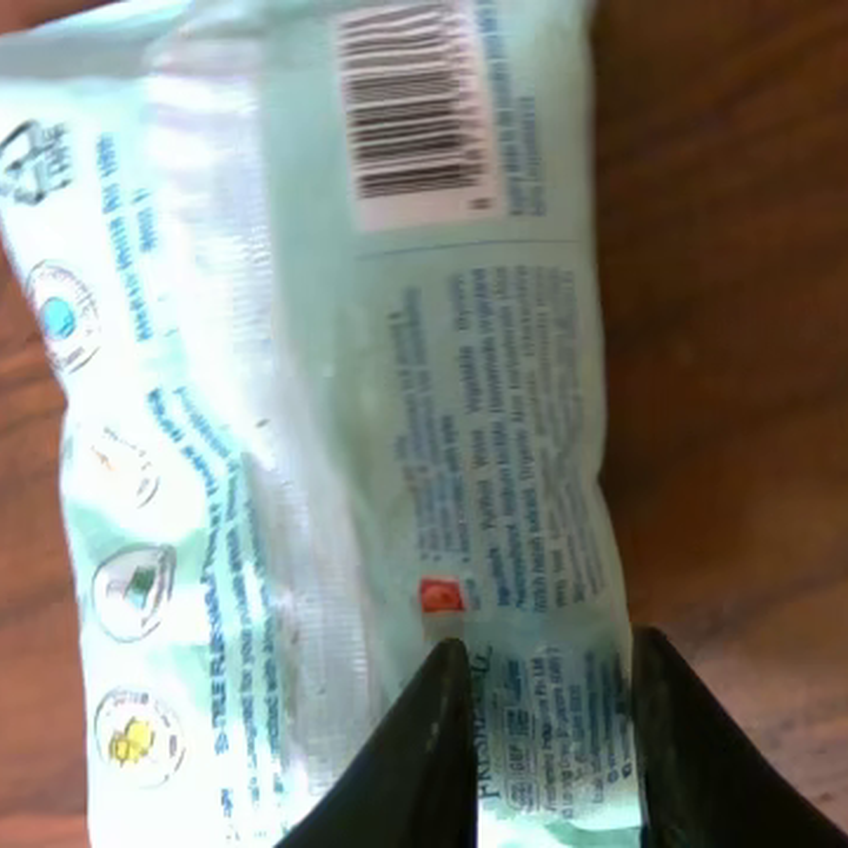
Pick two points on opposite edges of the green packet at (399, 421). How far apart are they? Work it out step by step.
Real size ≈ 7.1 cm
Edges: (64, 443), (603, 408)
Apparent size = √((603 − 64)² + (443 − 408)²) = 540 px
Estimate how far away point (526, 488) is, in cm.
9.0
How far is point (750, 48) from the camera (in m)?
0.103
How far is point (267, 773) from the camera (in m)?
0.097
